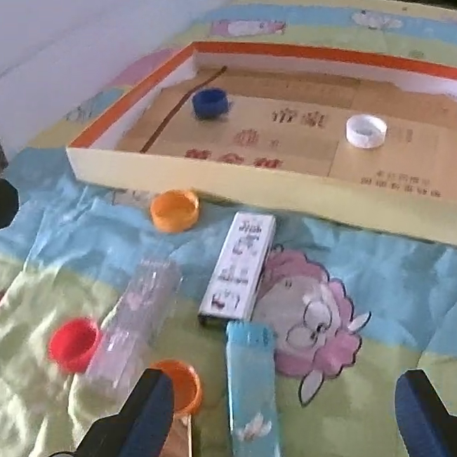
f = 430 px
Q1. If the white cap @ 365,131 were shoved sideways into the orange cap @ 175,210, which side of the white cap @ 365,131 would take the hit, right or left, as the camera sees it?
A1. Left.

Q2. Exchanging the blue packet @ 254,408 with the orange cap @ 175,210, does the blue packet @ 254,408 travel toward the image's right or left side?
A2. Left.

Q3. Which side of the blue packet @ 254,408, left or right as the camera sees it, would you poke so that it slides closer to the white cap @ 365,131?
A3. Left.

